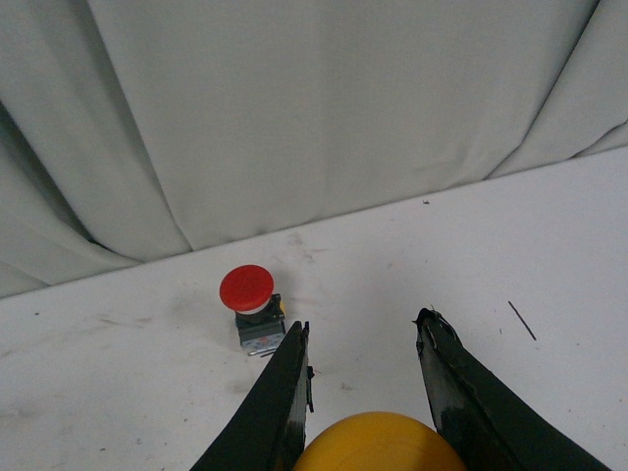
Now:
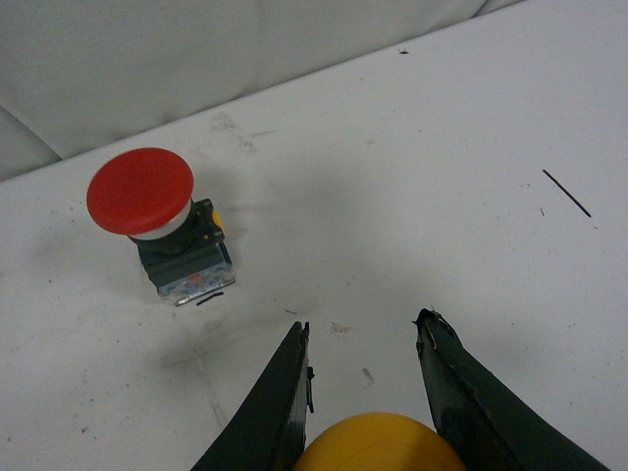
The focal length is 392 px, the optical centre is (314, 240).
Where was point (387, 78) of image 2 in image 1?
[410, 220]
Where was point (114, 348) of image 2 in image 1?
[208, 375]
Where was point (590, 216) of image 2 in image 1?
[535, 339]
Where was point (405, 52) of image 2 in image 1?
[427, 202]
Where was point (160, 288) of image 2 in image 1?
[242, 343]
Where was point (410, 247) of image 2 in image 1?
[402, 342]
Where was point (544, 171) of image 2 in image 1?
[509, 302]
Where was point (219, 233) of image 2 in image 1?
[282, 315]
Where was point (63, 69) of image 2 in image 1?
[211, 208]
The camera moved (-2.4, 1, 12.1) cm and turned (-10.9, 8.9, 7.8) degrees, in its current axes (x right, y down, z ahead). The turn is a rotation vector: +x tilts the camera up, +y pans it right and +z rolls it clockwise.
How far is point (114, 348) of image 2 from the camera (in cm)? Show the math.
Match in image 1: (208, 375)
Lens distortion: small
Without the rotation = (208, 375) rotated by (10.9, -8.9, -7.8) degrees = (161, 318)
Shift in x = 161 - 114 = 47 px
Pixels from centre = 161 - 314 = -153 px
Depth = (focal length × move right - pixels from centre × move ahead) / shift = (392 × (-2.4) - (-153) × 12.1) / 47 = (-940.8 - (-1851.3)) / 47 = 910.5 / 47 = 19.4 cm
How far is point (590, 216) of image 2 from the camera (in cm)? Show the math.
Match in image 1: (535, 339)
Lens distortion: small
Without the rotation = (535, 339) rotated by (10.9, -8.9, -7.8) degrees = (462, 234)
Shift in x = 462 - 590 = -128 px
Pixels from centre = 462 - 314 = 148 px
Depth = (focal length × move right - pixels from centre × move ahead) / shift = (392 × (-2.4) - 148 × 12.1) / (-128) = (-940.8 - 1790.8) / (-128) = -2731.6 / (-128) = 21.3 cm
